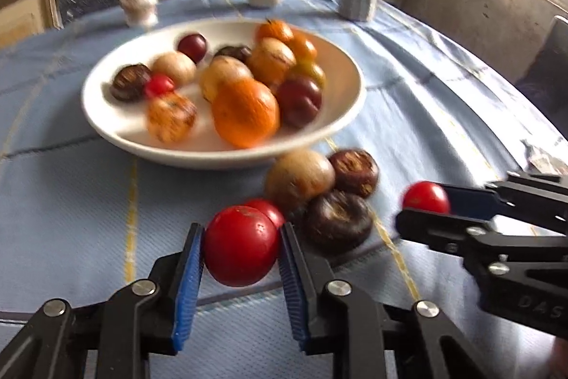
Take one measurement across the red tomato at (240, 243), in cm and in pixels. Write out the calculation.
True size ≈ 3.3 cm
Opposite edges: (240, 205), (240, 287)
Size in pixels = 287 - 205 = 82 px
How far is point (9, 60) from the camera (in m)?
0.42
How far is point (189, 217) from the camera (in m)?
0.19
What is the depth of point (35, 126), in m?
0.27
